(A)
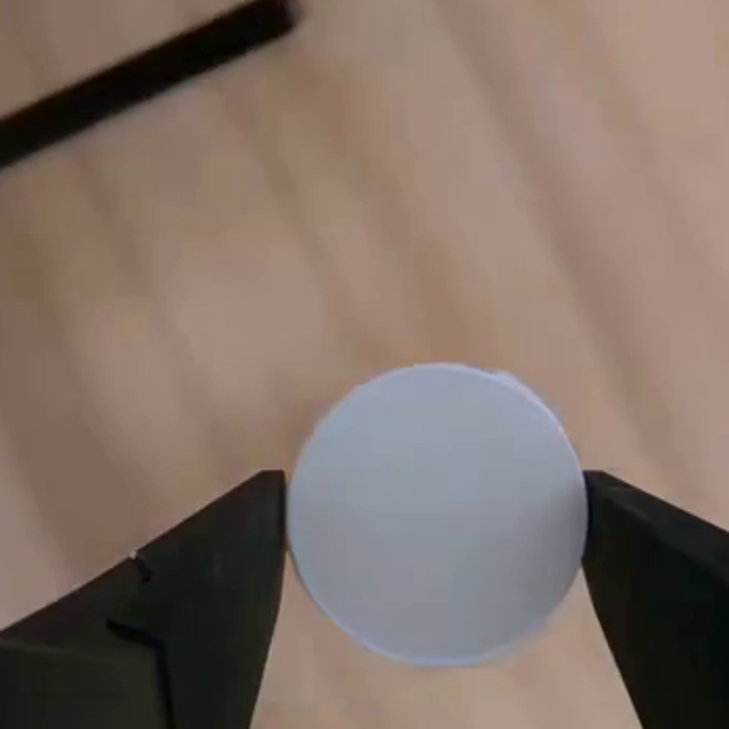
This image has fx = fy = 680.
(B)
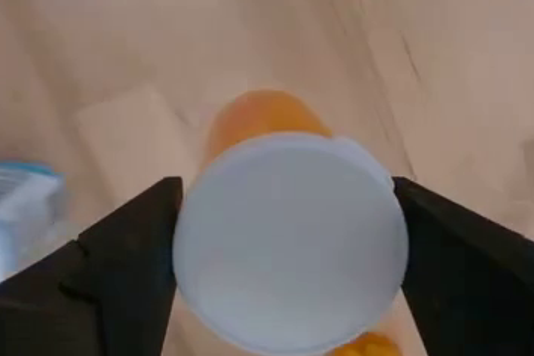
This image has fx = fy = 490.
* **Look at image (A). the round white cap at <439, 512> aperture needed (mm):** 43
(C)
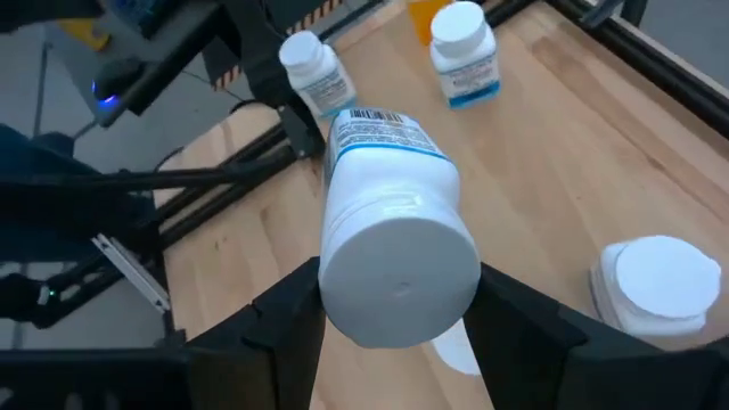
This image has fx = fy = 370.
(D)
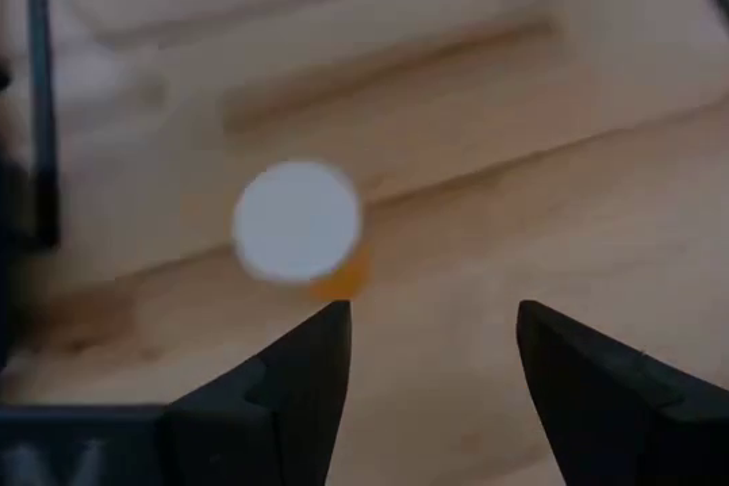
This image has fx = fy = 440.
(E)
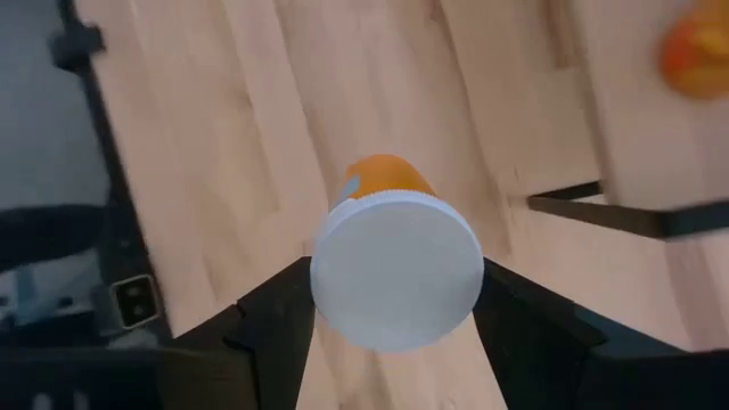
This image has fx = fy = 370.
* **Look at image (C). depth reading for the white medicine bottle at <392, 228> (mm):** 80
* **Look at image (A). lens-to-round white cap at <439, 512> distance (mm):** 99
